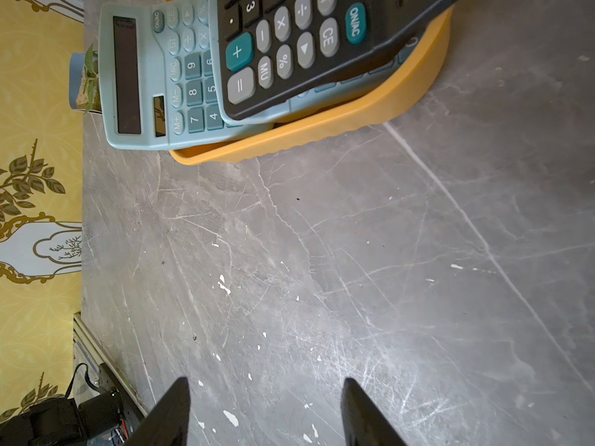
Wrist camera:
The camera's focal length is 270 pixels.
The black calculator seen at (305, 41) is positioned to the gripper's right.
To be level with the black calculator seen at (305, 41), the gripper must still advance 0.123 m.
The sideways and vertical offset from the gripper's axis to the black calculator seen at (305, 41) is 0.024 m to the right and 0.114 m up.
